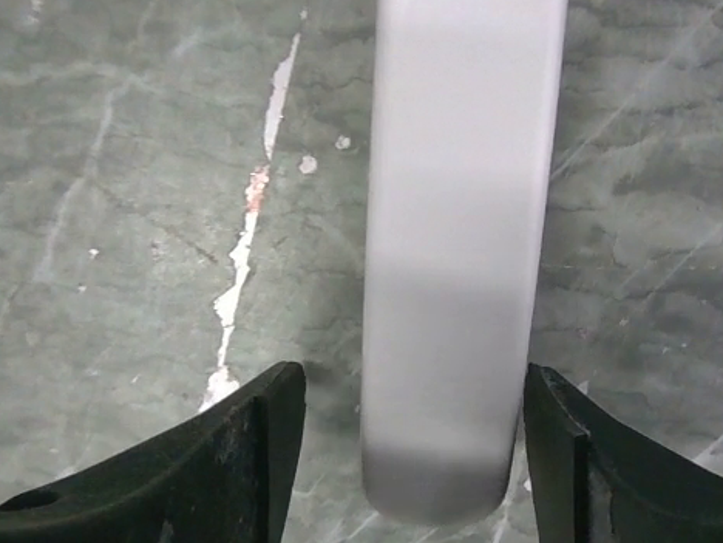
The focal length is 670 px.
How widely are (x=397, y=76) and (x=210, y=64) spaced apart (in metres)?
0.054

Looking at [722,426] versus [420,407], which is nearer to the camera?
[420,407]

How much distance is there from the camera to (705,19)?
0.411 ft

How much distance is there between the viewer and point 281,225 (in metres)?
0.148

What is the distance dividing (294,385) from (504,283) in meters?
0.060

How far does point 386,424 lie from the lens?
119 millimetres

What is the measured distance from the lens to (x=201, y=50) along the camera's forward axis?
13.8 cm

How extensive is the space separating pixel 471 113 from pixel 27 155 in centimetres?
9.9

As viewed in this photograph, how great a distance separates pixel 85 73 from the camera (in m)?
0.142

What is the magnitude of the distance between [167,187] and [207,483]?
0.242 ft

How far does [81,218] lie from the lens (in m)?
0.153

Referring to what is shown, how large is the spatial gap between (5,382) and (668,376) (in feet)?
0.518

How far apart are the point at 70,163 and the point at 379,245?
7.8cm

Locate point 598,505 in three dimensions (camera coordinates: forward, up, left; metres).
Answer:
(0.075, -0.027, -0.028)

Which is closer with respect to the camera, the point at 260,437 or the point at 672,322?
the point at 260,437

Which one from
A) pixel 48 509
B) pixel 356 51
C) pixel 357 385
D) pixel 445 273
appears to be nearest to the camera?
pixel 48 509

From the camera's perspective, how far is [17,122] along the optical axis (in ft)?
0.482

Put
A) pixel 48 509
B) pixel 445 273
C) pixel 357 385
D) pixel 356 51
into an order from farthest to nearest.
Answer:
1. pixel 357 385
2. pixel 356 51
3. pixel 445 273
4. pixel 48 509

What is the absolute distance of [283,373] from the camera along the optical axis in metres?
0.143

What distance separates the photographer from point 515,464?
164 millimetres

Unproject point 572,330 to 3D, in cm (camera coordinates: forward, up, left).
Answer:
(15.0, -1.3, -4.9)

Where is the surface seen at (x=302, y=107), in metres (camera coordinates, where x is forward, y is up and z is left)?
(0.139, 0.033, 0.012)
